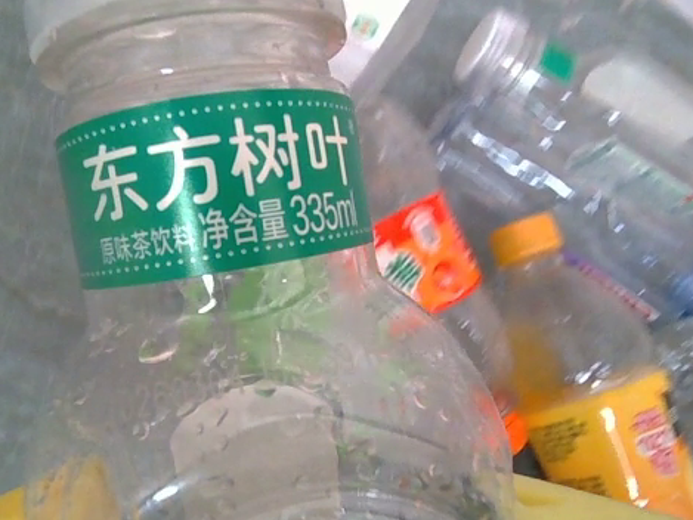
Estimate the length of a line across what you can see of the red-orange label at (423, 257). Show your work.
True size ≈ 4.1 cm
Endpoints: (400, 210), (448, 306)
Size in pixels = √((448 − 400)² + (306 − 210)²) = 107 px
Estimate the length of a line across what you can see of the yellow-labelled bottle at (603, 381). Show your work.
True size ≈ 5.6 cm
Endpoints: (522, 412), (655, 362)
Size in pixels = √((655 − 522)² + (412 − 362)²) = 142 px
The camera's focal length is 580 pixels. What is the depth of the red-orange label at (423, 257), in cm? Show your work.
Distance = focal length × true size / size in pixels = 580 × 4.1 / 107 = 22.2 cm
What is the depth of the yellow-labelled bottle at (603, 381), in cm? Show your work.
Distance = focal length × true size / size in pixels = 580 × 5.6 / 142 = 22.9 cm
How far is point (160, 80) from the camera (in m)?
0.08
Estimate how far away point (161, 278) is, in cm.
7.5
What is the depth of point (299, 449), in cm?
6.5
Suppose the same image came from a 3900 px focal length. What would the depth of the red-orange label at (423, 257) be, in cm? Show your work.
Distance = focal length × true size / size in pixels = 3900 × 4.1 / 107 = 149.4 cm
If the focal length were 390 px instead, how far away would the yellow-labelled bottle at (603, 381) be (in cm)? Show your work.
Distance = focal length × true size / size in pixels = 390 × 5.6 / 142 = 15.4 cm
